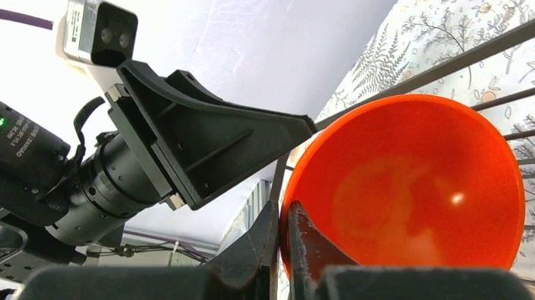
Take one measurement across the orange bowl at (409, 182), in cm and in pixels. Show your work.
Actual span ≈ 10.1 cm
Edge pixels: (291, 176), (522, 183)
Span in the image = √((522 - 291)² + (183 - 176)²) = 231 px
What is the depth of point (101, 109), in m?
0.574
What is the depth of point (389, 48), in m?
0.420
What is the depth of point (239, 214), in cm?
80.3
